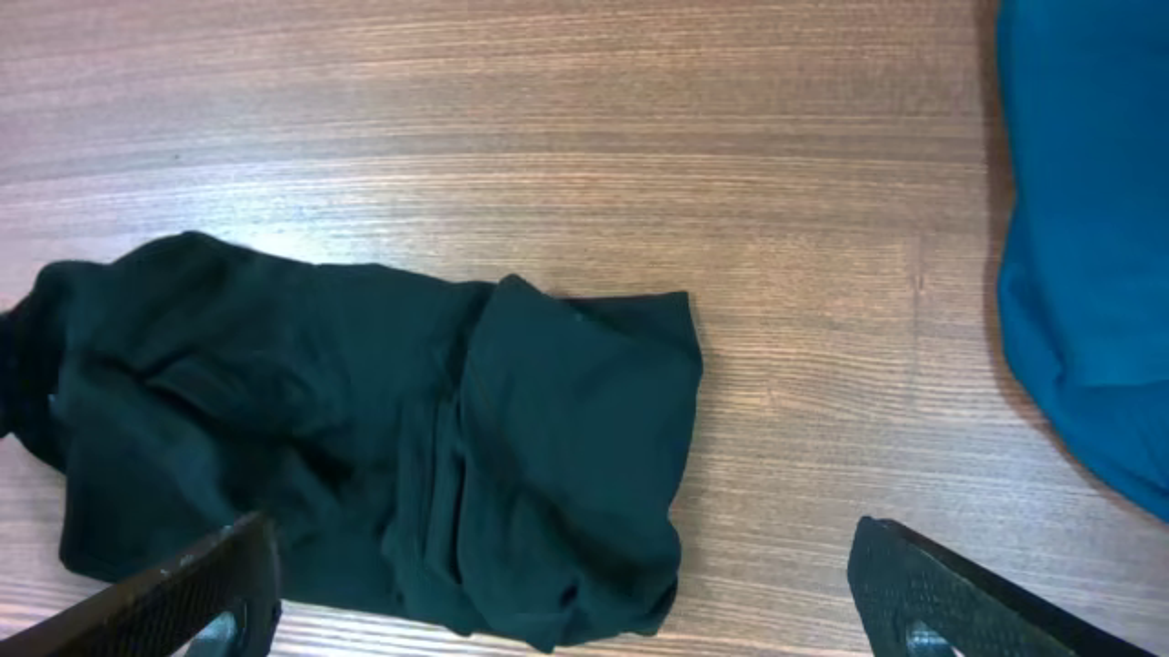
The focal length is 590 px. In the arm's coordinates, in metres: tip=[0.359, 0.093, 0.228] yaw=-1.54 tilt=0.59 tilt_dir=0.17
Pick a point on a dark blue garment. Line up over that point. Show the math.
Dark blue garment: at (1082, 46)
Going straight down, the gripper lands at: (619, 456)
Error right in the image: about 0.245 m
Error up in the image: about 0.216 m
Image right, in the arm's axes = (cos(yaw), sin(yaw)) = (cos(-1.54), sin(-1.54)) = (0.031, -1.000)
Image up, in the arm's axes = (-sin(yaw), cos(yaw)) = (1.000, 0.031)
Move = error right * image right + error up * image up = 0.245 * (0.031, -1.000) + 0.216 * (1.000, 0.031) = (0.224, -0.238) m
Target = tip + move = (0.359, 0.093) + (0.224, -0.238) = (0.583, -0.145) m
Distance to move = sqrt(0.224^2 + (-0.238)^2) = 0.327 m
Lined up before moving (within 0.02 m)? 0.327 >= 0.02, so no
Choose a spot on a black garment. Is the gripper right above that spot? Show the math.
Black garment: at (448, 420)
Going straight down, the gripper lands at: (619, 456)
Error right in the image: about -0.094 m
Error up in the image: about 0.018 m
Image right, in the arm's axes = (cos(yaw), sin(yaw)) = (cos(-1.54), sin(-1.54)) = (0.031, -1.000)
Image up, in the arm's axes = (-sin(yaw), cos(yaw)) = (1.000, 0.031)
Move = error right * image right + error up * image up = -0.094 * (0.031, -1.000) + 0.018 * (1.000, 0.031) = (0.015, 0.095) m
Target = tip + move = (0.359, 0.093) + (0.015, 0.095) = (0.374, 0.188) m
Distance to move = sqrt(0.015^2 + 0.095^2) = 0.096 m
Lined up (within 0.02 m)? 0.096 >= 0.02, so no
